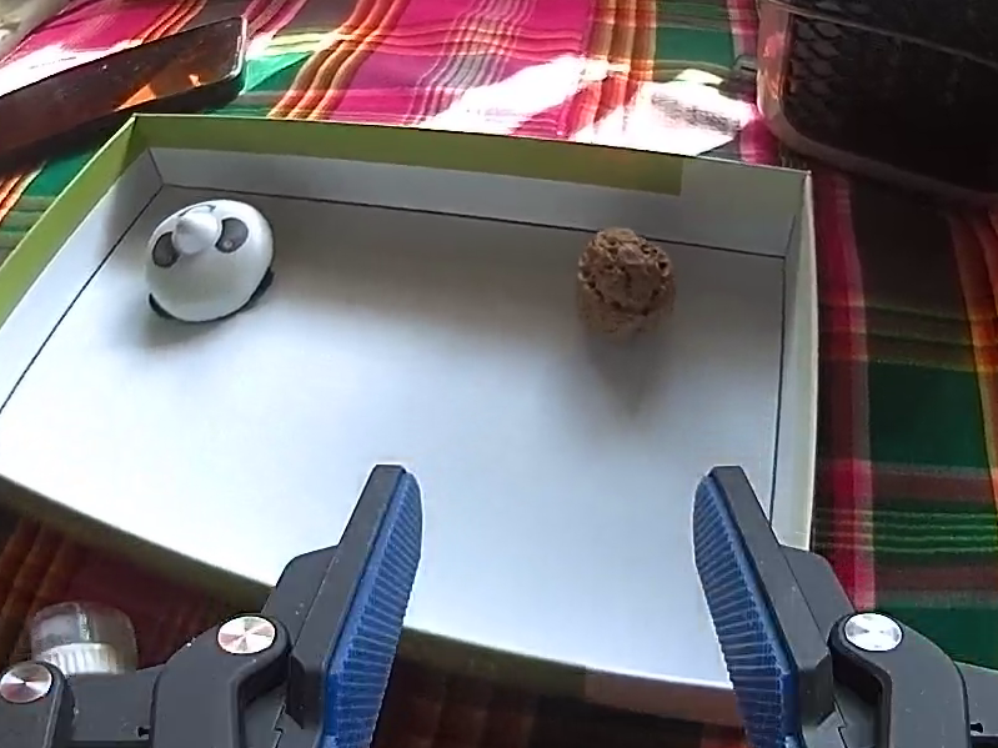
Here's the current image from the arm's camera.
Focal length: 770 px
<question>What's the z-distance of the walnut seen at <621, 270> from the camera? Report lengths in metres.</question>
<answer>0.197</answer>
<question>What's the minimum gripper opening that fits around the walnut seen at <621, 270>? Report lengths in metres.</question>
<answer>0.025</answer>
